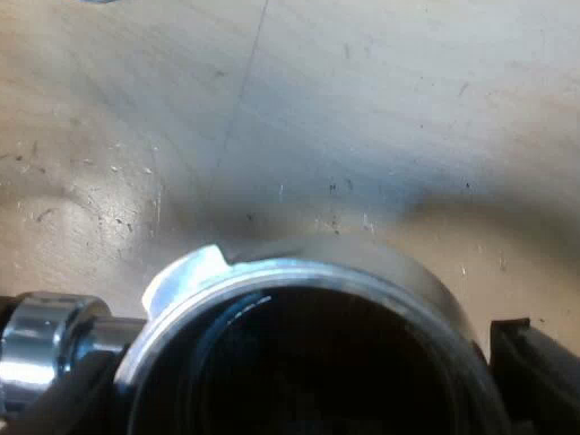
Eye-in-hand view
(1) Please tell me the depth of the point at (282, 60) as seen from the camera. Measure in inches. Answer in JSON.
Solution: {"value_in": 11.9}
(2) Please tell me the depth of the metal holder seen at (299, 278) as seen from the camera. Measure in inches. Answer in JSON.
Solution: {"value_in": 3.8}
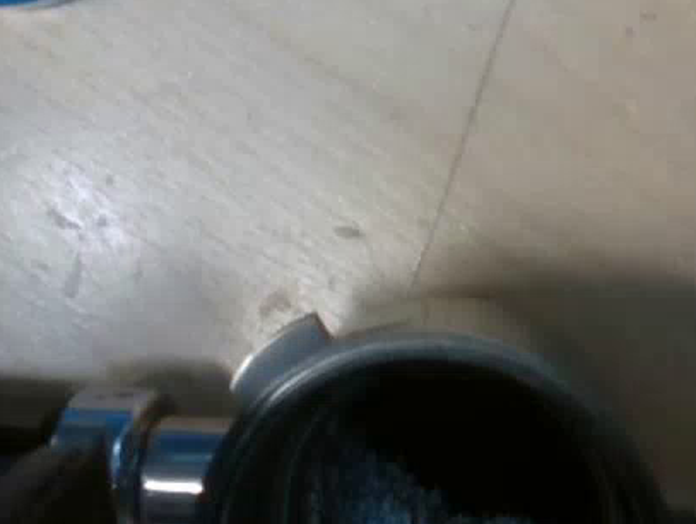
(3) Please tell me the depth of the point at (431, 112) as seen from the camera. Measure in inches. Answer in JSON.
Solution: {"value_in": 6.3}
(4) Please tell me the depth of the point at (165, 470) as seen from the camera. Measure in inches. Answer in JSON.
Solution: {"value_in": 6.2}
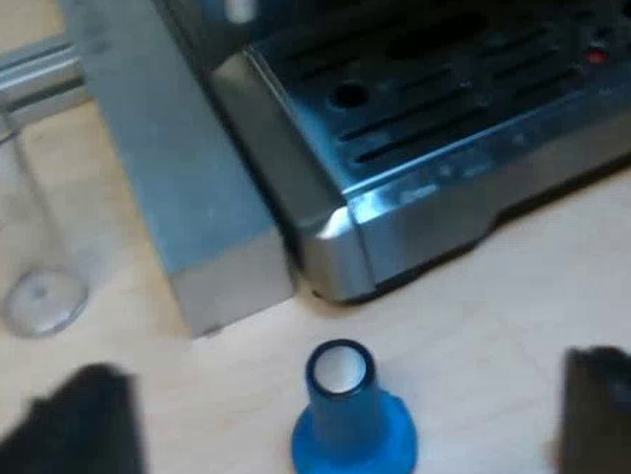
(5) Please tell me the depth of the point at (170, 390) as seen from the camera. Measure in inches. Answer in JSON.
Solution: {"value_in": 14.9}
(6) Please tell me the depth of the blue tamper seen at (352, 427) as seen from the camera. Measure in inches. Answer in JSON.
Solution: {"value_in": 12.0}
